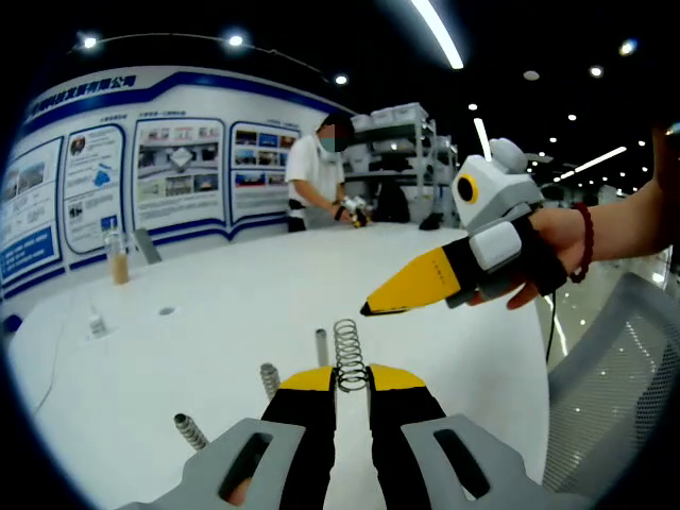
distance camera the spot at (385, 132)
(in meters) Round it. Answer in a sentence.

Relative to the camera, the spot at (385, 132) sits at a depth of 2.28 m.

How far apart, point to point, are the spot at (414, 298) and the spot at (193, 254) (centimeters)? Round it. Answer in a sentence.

Between the spot at (414, 298) and the spot at (193, 254), the distance is 105 cm.

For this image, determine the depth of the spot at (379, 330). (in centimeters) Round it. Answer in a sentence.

The spot at (379, 330) appears at a camera distance of 32 cm.

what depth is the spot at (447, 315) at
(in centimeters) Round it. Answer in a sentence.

From the lens, the spot at (447, 315) is about 35 cm away.

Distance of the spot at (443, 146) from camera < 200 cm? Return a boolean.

false

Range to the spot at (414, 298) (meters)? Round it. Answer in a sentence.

The estimated depth of the spot at (414, 298) from the camera is 0.12 m.

